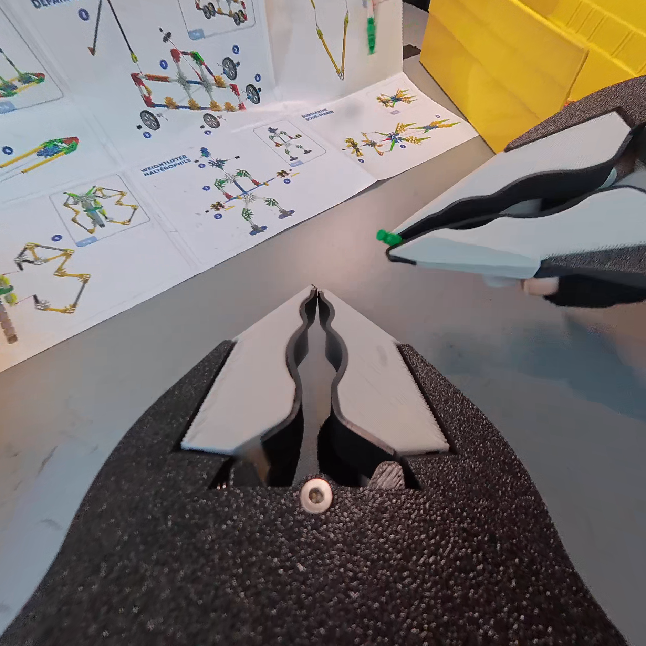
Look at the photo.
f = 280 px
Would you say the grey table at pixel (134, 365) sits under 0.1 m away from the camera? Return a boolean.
False

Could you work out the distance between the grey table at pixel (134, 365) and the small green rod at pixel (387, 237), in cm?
About 17.1 cm.

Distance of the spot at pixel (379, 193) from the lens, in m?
About 0.272 m.

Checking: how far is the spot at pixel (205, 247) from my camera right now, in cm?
About 22.1 cm.

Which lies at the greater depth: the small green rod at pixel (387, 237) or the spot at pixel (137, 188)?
The spot at pixel (137, 188).

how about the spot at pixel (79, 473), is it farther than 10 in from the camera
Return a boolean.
False

